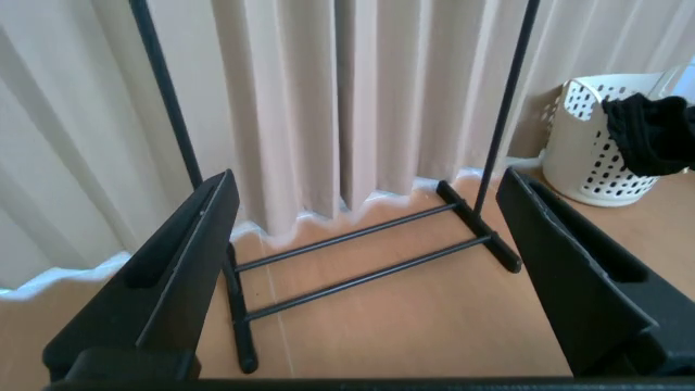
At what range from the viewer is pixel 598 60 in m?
1.219

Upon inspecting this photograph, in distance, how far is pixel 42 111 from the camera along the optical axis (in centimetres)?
73.9

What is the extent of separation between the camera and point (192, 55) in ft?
2.542

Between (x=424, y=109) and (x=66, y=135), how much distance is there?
0.944 m

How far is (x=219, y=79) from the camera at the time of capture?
0.838 metres

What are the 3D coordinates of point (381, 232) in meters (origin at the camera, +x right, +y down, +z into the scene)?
(0.120, 0.122, 1.150)

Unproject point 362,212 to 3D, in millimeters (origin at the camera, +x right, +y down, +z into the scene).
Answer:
(61, 59, 1224)

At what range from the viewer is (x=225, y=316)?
93.3 centimetres

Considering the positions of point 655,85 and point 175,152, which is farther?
point 655,85

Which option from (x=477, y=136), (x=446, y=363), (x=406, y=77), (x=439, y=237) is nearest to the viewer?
(x=446, y=363)

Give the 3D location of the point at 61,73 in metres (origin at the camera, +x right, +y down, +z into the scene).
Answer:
(-0.567, -0.244, 0.707)

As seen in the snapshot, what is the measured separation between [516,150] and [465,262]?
0.584 metres

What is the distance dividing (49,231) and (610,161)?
5.309ft

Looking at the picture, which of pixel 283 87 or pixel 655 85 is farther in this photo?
pixel 655 85

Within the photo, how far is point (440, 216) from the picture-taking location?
119.8 centimetres

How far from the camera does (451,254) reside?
1072mm

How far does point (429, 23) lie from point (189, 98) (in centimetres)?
64.1

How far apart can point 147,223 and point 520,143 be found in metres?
1.311

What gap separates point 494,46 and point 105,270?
4.475 ft

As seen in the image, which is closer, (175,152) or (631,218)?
(175,152)

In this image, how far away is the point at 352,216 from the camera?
120.9cm

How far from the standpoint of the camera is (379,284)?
99.8 cm

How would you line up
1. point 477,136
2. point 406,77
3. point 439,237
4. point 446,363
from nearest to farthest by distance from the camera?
1. point 446,363
2. point 406,77
3. point 439,237
4. point 477,136
